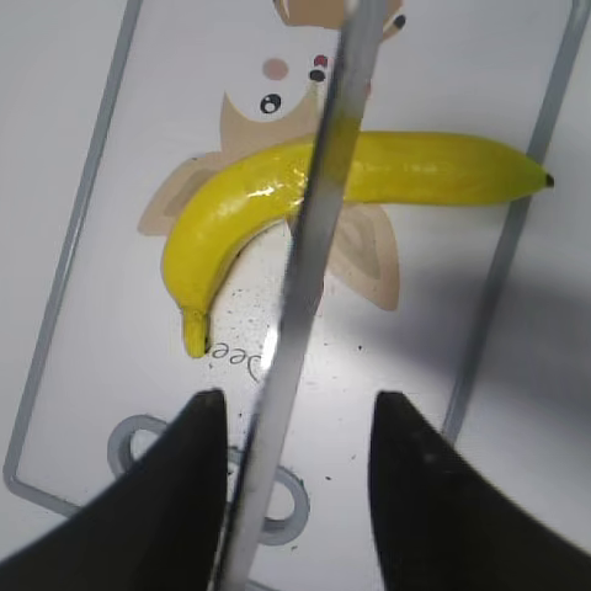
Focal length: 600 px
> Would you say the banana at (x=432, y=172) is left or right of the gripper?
right
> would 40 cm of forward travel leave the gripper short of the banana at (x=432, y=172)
nope
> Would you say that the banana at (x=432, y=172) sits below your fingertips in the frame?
nope
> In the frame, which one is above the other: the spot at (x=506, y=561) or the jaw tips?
the jaw tips
